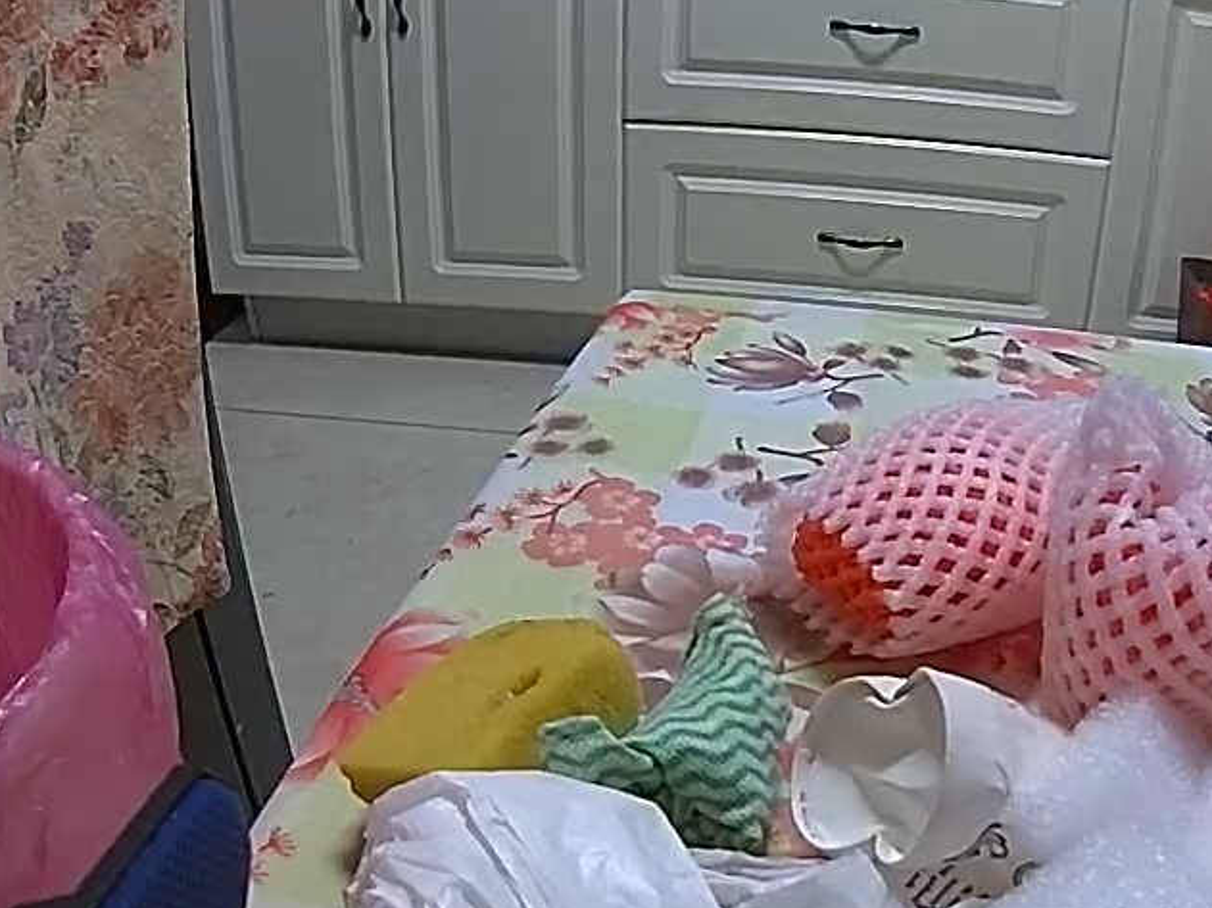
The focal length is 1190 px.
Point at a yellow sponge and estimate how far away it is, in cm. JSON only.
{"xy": [483, 703], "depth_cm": 28.2}
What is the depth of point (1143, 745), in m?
0.25
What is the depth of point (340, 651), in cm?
129.5
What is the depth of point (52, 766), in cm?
20.3
